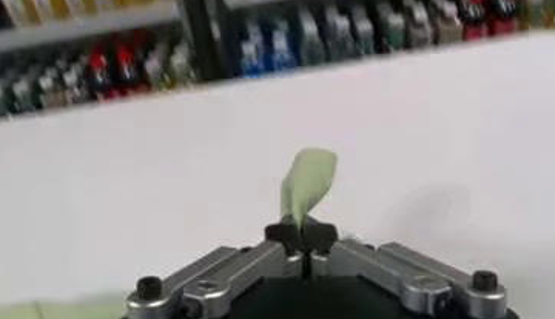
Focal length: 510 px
quick q: the point at (x=497, y=202) farther from cam than the point at (x=426, y=111)? Answer: Nope
Tell me how far into the scene the point at (x=232, y=233) sits, measured from the camera. Use centimetres. Number only. Answer: 36.0
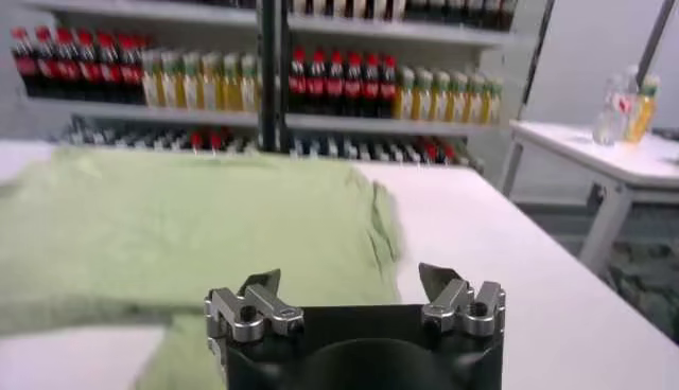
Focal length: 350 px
quick q: the point at (x=604, y=342) farther from cam than the point at (x=581, y=185)? Answer: Nope
Tell me how far into the scene the point at (x=494, y=52) sits, measured from the camera. Use centimetres. Number only. Answer: 136.8
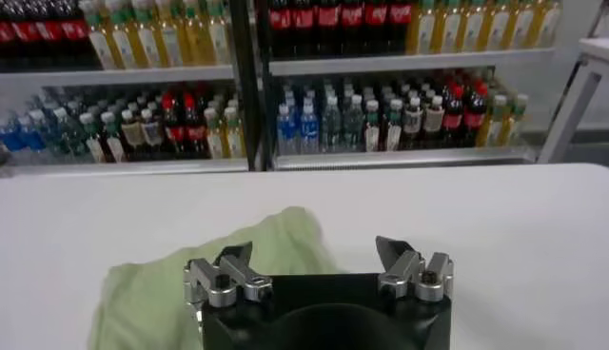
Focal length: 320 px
quick q: the point at (x=28, y=97) farther from cam than the point at (x=129, y=279)? Answer: Yep
Tell me how far into the scene the point at (x=306, y=240) sits, measured from the camera. Use centimetres. Number only. Answer: 27.0
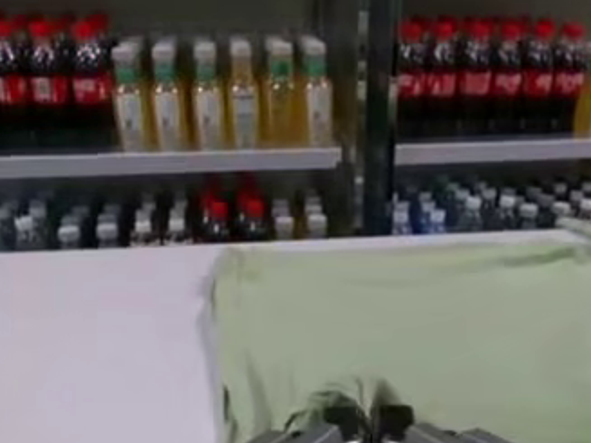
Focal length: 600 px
Tell me how far into the scene the point at (x=564, y=331) sits, measured from the camera. Use centimetres. Number only. Answer: 36.2
